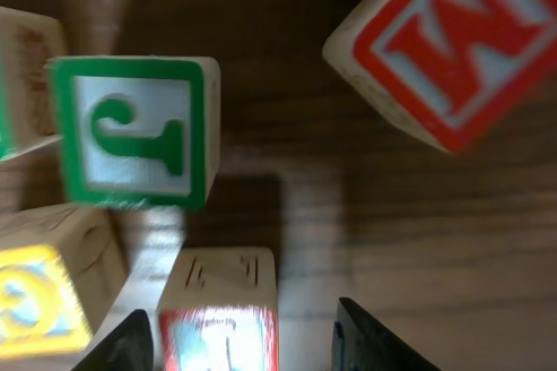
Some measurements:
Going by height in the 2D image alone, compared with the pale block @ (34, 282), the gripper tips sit lower.
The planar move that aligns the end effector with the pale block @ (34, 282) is 0.047 metres to the left and 0.017 metres up.
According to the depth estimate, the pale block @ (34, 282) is 0.087 metres from the camera.
